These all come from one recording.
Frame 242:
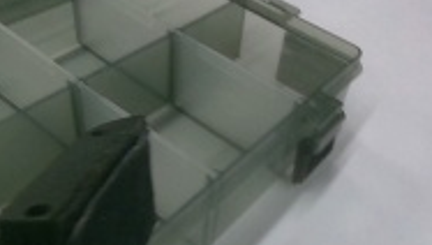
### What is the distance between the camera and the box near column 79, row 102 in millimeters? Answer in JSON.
{"result_mm": 181}

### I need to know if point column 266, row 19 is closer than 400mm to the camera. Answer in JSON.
{"result": true}

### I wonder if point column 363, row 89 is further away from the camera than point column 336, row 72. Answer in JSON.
{"result": true}

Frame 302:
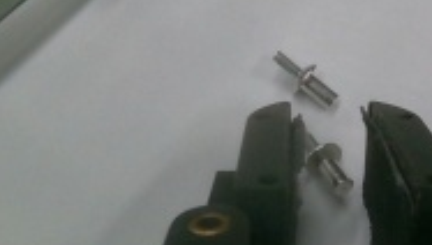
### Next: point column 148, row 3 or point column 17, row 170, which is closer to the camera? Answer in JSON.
{"result": "point column 17, row 170"}

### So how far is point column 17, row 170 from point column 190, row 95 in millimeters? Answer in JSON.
{"result_mm": 42}

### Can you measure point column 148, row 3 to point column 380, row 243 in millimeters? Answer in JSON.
{"result_mm": 91}

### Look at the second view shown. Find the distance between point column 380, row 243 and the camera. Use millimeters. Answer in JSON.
{"result_mm": 88}

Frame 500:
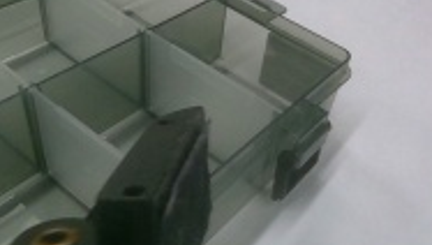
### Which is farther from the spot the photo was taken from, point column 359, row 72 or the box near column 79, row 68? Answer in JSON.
{"result": "point column 359, row 72"}

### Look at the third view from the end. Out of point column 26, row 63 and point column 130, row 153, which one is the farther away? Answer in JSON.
{"result": "point column 26, row 63"}

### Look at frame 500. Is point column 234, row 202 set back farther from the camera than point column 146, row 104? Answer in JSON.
{"result": false}

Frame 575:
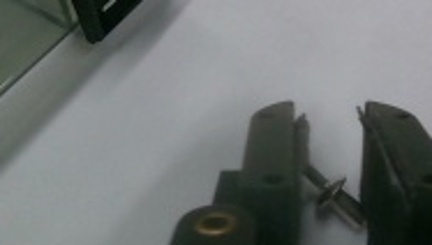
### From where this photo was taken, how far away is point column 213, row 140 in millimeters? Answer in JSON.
{"result_mm": 118}

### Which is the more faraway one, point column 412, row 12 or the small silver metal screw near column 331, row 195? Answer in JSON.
{"result": "point column 412, row 12"}

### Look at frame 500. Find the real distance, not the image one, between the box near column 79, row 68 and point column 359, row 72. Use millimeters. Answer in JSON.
{"result_mm": 144}

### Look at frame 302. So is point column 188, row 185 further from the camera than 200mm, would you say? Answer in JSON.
{"result": false}

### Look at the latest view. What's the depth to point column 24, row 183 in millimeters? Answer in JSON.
{"result_mm": 111}

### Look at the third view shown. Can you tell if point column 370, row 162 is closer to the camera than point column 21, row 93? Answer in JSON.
{"result": false}

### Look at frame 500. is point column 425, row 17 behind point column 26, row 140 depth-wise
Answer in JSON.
{"result": true}

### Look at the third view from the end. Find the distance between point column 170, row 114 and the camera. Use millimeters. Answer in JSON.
{"result_mm": 125}

